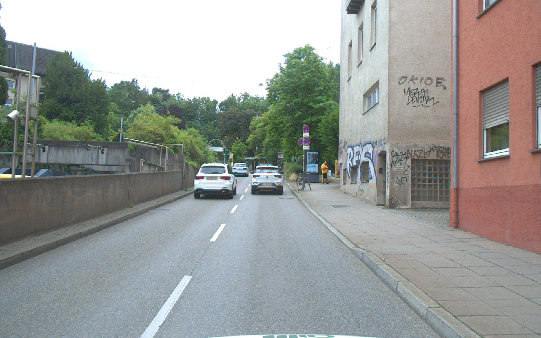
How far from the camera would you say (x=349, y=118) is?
23531 millimetres

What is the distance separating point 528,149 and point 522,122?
1.66 feet

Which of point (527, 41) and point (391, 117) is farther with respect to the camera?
point (391, 117)

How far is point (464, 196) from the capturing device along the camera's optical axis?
10.1m

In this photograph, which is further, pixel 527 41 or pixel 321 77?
pixel 321 77

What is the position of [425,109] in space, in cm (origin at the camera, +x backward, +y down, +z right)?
(-1628, -194, 540)

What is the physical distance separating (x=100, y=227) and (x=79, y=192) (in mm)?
906

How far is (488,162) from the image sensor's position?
9.15m

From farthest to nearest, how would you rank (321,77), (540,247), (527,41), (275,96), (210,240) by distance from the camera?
1. (275,96)
2. (321,77)
3. (210,240)
4. (527,41)
5. (540,247)

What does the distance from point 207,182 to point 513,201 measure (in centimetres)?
1450

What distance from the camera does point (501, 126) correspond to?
31.0 feet

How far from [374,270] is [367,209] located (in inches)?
333

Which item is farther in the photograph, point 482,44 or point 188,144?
point 188,144

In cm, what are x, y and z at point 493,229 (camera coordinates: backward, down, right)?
(-883, 116, 424)

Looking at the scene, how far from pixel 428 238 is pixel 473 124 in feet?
8.73

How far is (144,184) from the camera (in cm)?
1643

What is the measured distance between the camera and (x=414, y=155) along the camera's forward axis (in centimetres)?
1580

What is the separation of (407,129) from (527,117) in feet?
27.4

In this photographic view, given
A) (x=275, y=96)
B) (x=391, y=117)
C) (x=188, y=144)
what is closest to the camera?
(x=391, y=117)

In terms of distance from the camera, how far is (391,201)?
15.7 metres

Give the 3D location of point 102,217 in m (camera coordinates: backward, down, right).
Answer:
(-11.97, 1.29, -4.55)

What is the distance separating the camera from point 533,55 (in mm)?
7679

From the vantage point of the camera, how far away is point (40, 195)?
8734mm
